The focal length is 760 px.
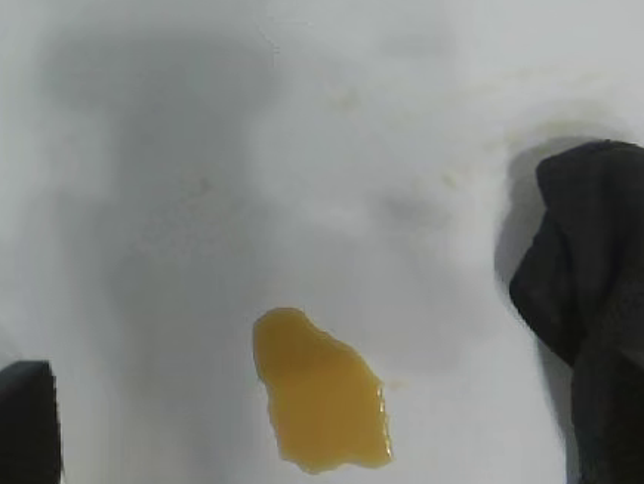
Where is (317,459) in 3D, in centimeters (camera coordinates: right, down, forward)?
(-0.1, 7.1, 25.1)

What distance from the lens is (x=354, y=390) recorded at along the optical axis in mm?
249

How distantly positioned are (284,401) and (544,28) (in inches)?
5.75

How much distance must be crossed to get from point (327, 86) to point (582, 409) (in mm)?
128

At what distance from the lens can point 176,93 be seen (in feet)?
0.892

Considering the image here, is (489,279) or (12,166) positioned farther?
(12,166)

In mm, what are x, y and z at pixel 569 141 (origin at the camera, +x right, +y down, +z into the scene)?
(75, -31, 232)

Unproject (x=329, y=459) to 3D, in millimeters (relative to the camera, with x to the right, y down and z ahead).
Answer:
(2, 71, 250)

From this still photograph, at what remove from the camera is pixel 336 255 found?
253 millimetres

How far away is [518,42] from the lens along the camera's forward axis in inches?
9.35

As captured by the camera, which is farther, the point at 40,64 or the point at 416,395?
the point at 40,64

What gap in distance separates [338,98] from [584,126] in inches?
3.10

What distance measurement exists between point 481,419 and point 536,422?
0.053 feet

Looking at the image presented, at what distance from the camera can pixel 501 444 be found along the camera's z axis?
235mm

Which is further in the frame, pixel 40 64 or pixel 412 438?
pixel 40 64

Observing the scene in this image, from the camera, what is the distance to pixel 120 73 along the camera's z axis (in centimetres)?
27.9

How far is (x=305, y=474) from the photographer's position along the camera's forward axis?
252 millimetres

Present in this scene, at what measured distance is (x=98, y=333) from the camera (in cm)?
27.7

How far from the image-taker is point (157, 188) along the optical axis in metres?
0.273

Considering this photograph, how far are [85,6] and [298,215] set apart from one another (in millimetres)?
117

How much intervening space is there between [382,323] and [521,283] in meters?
0.050
